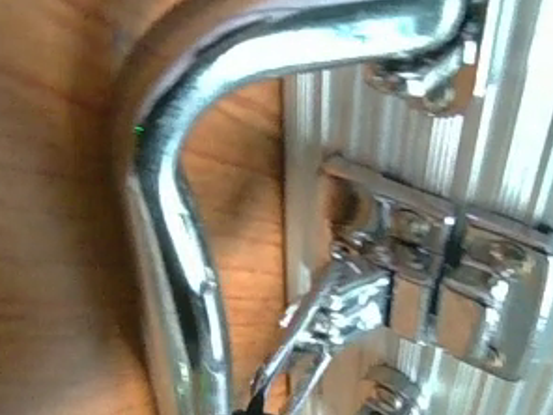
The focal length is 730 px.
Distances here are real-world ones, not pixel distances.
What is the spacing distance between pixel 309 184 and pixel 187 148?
0.028 metres

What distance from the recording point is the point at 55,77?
0.071 m

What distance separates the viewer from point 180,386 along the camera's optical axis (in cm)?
9.6

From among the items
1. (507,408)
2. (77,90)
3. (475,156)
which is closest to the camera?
(77,90)

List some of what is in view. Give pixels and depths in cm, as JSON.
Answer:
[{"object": "latch", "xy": [434, 279], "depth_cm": 10.4}]

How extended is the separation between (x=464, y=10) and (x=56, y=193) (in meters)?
0.047

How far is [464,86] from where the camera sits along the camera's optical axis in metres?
0.087

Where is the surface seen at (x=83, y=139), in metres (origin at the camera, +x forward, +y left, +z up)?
(0.077, 0.021, 0.007)

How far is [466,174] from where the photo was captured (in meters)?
0.099

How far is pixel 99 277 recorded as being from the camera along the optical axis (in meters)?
0.088

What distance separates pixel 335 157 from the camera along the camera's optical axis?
11.0 cm

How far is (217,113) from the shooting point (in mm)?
98

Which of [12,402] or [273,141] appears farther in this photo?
[273,141]

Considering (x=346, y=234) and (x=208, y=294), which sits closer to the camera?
(x=208, y=294)

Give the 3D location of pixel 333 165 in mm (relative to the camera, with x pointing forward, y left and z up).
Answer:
(110, -8, 6)

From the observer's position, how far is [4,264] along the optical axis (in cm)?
7.4
